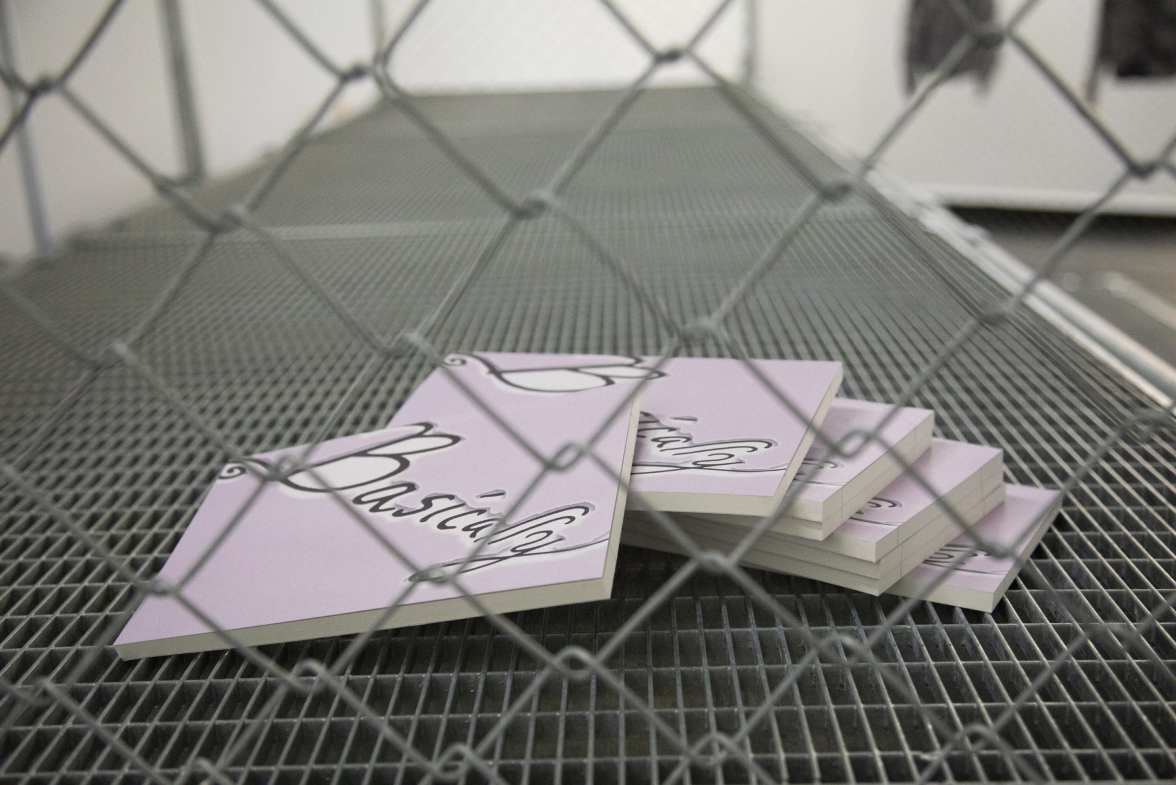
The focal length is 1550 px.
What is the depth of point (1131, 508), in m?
0.52
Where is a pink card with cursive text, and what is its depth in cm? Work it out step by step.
Position in the image: (397, 527)
Edges: (122, 629), (627, 467)
Size in pixels = sqrt((627 - 122)^2 + (629 - 467)^2) = 530 px
Real size: about 16.1 cm
Distance = focal length * real size / size in pixels = 1550 * 16.1 / 530 = 47.1 cm
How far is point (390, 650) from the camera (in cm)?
45.6
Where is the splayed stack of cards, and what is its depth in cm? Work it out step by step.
Position in the image: (567, 507)
Edges: (179, 542), (1053, 493)
Size in pixels = sqrt((1053 - 179)^2 + (542 - 493)^2) = 875 px
Real size: about 26.9 cm
Distance = focal length * real size / size in pixels = 1550 * 26.9 / 875 = 47.7 cm
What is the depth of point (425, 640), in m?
0.46
